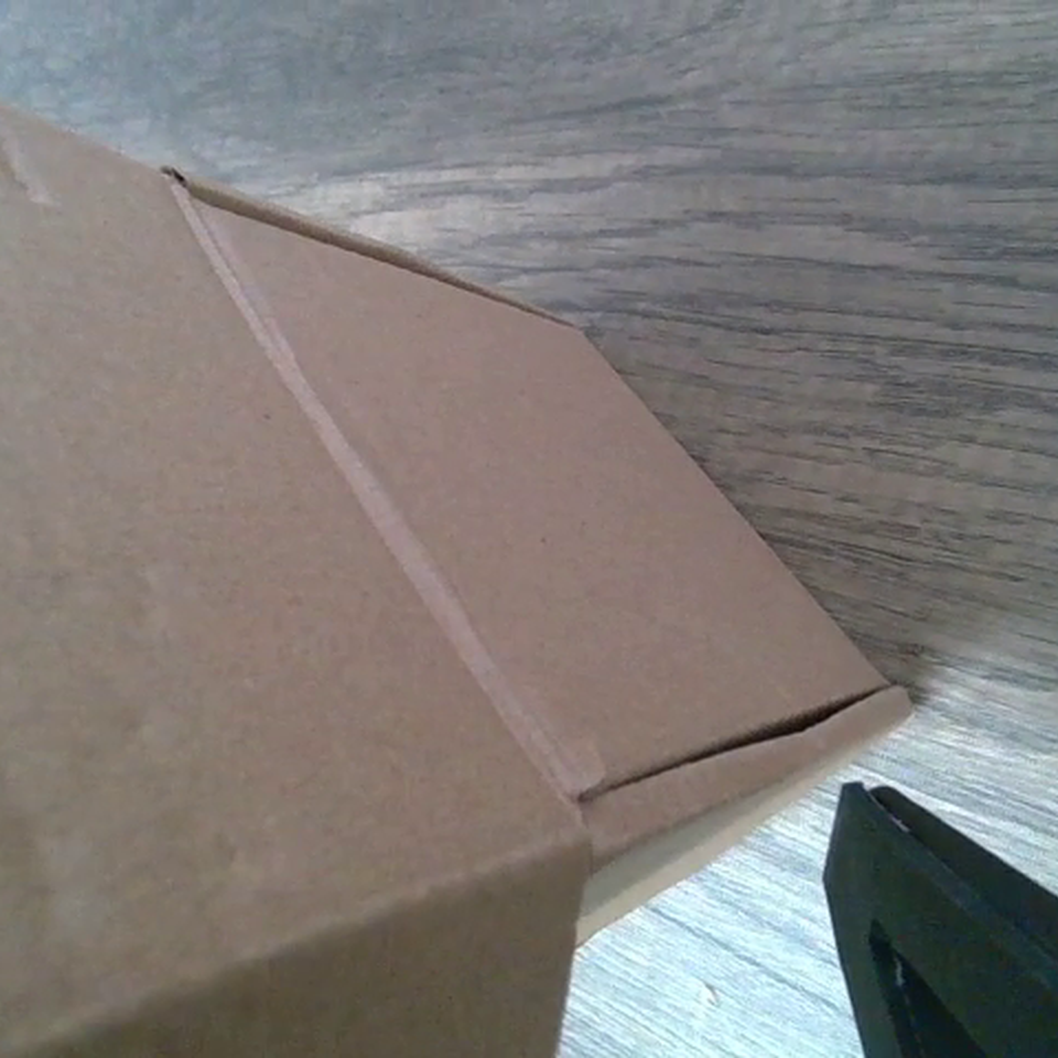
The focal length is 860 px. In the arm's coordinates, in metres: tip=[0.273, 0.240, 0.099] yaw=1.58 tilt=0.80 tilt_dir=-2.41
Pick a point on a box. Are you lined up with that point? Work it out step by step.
Box: at (316, 651)
Spot straight below the gripper: (811, 756)
Error right in the picture ≈ 0.001 m
Error up in the picture ≈ 0.021 m
Picture right, in the arm's axes = (cos(yaw), sin(yaw)) = (cos(1.58), sin(1.58)) = (-0.009, 1.000)
Picture up, in the arm's axes = (-sin(yaw), cos(yaw)) = (-1.000, -0.009)
Move = error right · picture right + error up · picture up = 0.001 · (-0.009, 1.000) + 0.021 · (-1.000, -0.009) = (-0.021, 0.001) m
Goal = tip + move = (0.273, 0.240) + (-0.021, 0.001) = (0.252, 0.241) m
Length of the move = √((-0.021)² + 0.001²) = 0.021 m
Lined up (within 0.02 m)? 0.021 ≥ 0.02, so no
